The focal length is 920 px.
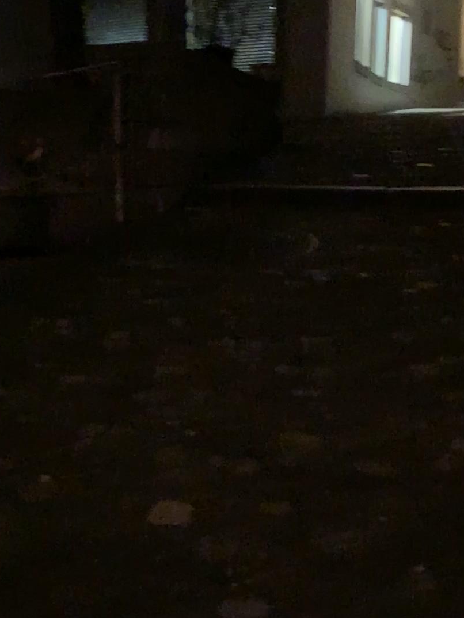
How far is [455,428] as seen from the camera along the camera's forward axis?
2.47m

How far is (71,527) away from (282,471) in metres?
0.54

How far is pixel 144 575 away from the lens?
190 centimetres

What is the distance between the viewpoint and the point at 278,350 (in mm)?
2957

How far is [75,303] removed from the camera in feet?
11.2

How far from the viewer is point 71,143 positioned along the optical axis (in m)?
4.95

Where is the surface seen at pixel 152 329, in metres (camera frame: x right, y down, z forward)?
(-0.27, 0.07, 3.15)

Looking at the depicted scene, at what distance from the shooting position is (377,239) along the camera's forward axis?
4.19 m

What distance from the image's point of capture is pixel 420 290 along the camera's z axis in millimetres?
3509

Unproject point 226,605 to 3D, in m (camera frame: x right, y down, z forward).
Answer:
(-0.01, 0.59, 1.81)

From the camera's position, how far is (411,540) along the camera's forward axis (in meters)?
2.00

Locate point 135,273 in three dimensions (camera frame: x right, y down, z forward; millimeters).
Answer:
(-397, -147, 3776)

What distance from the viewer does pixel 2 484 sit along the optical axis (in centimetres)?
222
